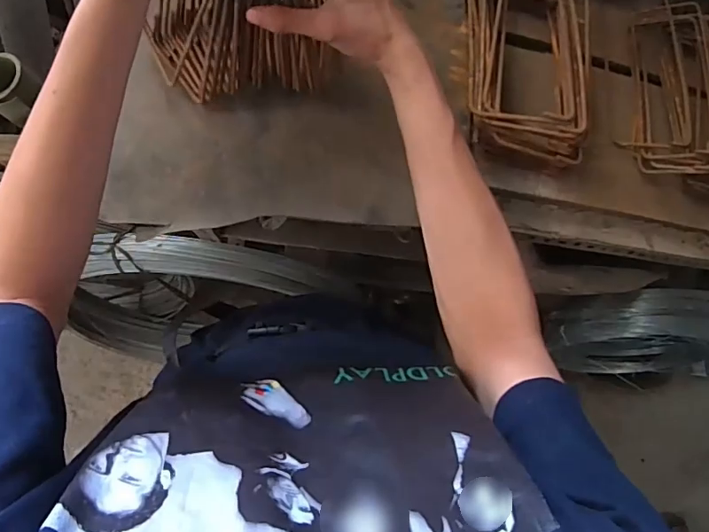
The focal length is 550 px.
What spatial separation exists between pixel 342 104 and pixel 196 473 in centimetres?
36.6

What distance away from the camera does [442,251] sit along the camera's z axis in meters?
0.413

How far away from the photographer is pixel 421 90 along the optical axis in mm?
386

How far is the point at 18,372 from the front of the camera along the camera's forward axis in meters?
0.246

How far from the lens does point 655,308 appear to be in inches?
32.31

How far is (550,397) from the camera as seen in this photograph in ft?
1.095

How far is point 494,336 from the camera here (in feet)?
1.265

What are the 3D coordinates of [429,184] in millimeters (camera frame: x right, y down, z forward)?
(57, -60, 406)

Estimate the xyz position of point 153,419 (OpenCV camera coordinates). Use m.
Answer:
(-0.114, 0.093, 0.298)

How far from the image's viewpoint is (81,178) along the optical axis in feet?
0.933

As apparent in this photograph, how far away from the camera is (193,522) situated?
0.217 meters

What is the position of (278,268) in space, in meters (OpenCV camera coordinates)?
(-0.131, 0.005, 0.936)

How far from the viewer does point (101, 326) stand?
1187mm
